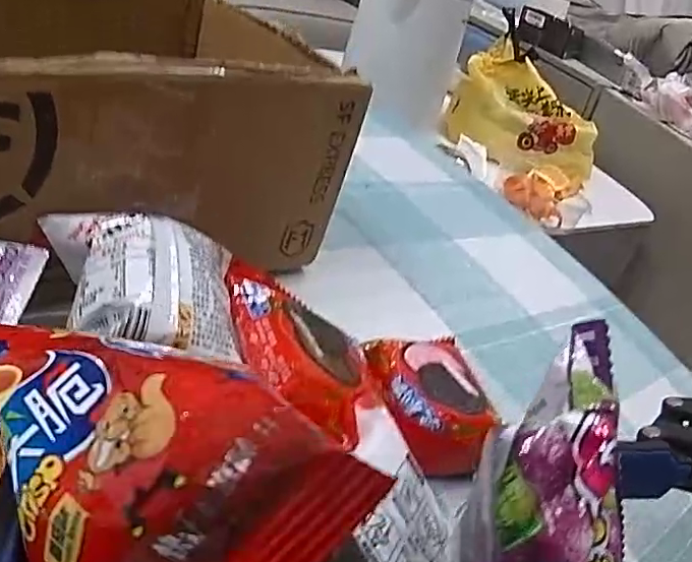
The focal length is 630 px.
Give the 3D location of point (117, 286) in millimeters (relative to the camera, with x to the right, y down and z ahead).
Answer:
(-70, 1, 185)

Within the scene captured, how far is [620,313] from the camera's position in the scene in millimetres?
419

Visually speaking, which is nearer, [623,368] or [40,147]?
[40,147]

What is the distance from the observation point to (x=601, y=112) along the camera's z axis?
118.6 centimetres

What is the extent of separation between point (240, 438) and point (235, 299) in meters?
0.141

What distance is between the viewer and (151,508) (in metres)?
0.070

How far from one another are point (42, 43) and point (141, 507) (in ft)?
1.036

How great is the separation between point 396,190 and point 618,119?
0.923 m

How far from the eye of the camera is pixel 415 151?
53.0 centimetres

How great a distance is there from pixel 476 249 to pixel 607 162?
0.916 m

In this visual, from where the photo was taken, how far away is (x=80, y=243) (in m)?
0.201

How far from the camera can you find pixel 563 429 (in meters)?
0.143

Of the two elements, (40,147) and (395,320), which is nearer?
(40,147)

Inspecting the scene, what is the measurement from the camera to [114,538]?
0.228 ft

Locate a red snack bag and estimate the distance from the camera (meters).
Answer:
(165, 487), 0.071 meters

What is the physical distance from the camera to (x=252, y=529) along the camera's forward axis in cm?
7.1

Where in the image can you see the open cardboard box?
(104, 131)

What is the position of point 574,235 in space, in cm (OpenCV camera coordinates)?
(31.6, -6.2, 81.4)

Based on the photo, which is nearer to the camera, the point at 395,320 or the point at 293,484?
the point at 293,484
